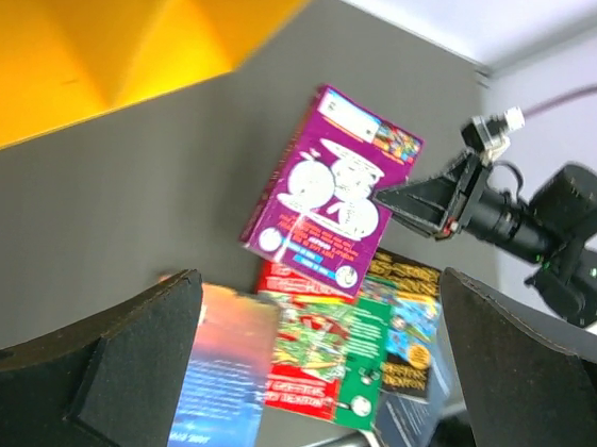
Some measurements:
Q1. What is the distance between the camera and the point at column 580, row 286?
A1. 410 mm

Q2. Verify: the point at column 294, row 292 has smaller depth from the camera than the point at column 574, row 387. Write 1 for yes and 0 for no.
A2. 0

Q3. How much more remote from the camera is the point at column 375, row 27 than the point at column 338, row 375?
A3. 236 mm

